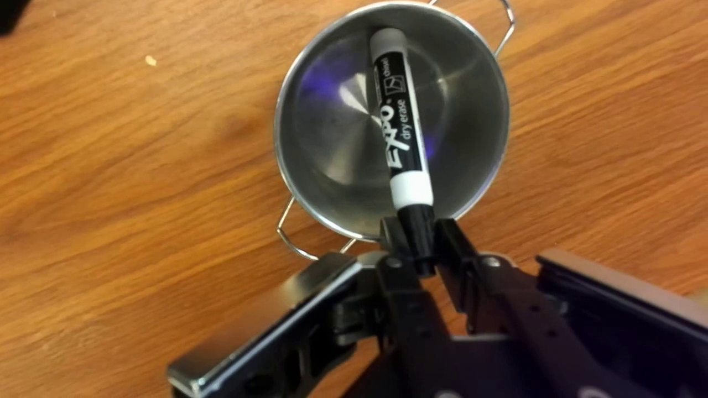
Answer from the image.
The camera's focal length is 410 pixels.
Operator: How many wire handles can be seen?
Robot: There are two wire handles.
Operator: Would the marker at (401, 121) be more than 4 inches from the camera in this shot? Answer yes or no.
Robot: yes
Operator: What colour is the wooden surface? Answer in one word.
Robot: Brown
Operator: For the log: distance between point (258, 57) and point (111, 208)?
Robot: approx 4.6 inches
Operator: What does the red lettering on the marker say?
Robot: The lettering on the marker is white, not red, and it says "EXPO dry erase".
